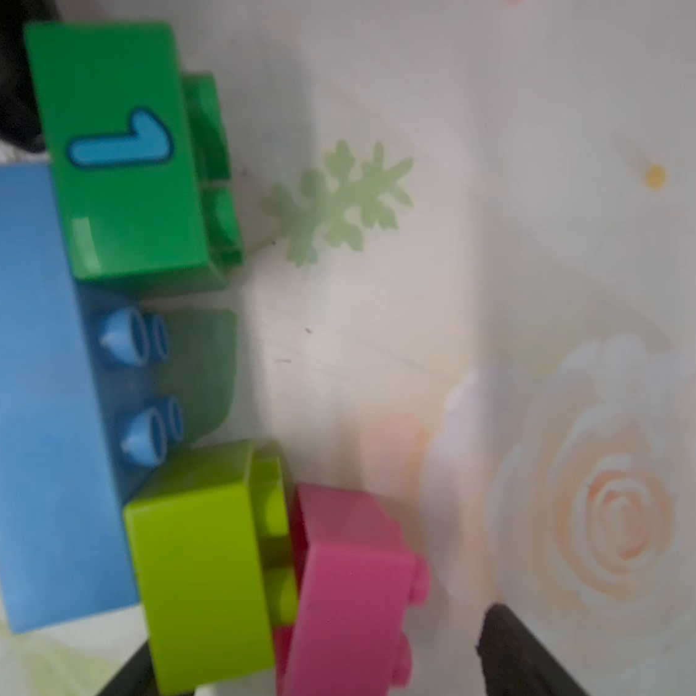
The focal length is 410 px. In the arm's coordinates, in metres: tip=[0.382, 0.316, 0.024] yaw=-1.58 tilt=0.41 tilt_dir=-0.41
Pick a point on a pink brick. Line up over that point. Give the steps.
Pink brick: pixel (344, 654)
Spot straight below the gripper: (342, 621)
Gap right in the image ~ -0.003 m
Gap up in the image ~ 0.005 m, ignoring height (the point only appears below the landing spot because of the viewpoint)
Image right, in the arm's axes = (cos(yaw), sin(yaw)) = (cos(-1.58), sin(-1.58)) = (-0.009, -1.000)
Image up, in the arm's axes = (-sin(yaw), cos(yaw)) = (1.000, -0.009)
Move = gap right * image right + gap up * image up = -0.003 * (-0.009, -1.000) + 0.005 * (1.000, -0.009) = (0.005, 0.003) m
New position = tip + move = (0.382, 0.316) + (0.005, 0.003) = (0.387, 0.319) m
Length of the move = sqrt(0.005**2 + 0.003**2) = 0.006 m
Lined up before moving (within 0.02 m)? 0.006 < 0.02, so yes
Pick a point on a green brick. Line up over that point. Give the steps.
Green brick: pixel (151, 229)
Spot straight below the gripper: (342, 621)
Gap right in the image ~ -0.035 m
Gap up in the image ~ 0.076 m
Image right, in the arm's axes = (cos(yaw), sin(yaw)) = (cos(-1.58), sin(-1.58)) = (-0.009, -1.000)
Image up, in the arm's axes = (-sin(yaw), cos(yaw)) = (1.000, -0.009)
Move = gap right * image right + gap up * image up = -0.035 * (-0.009, -1.000) + 0.076 * (1.000, -0.009) = (0.076, 0.034) m
New position = tip + move = (0.382, 0.316) + (0.076, 0.034) = (0.458, 0.350) m
Length of the move = sqrt(0.076**2 + 0.034**2) = 0.083 m
Lined up before moving (within 0.02 m)? 0.083 >= 0.02, so no
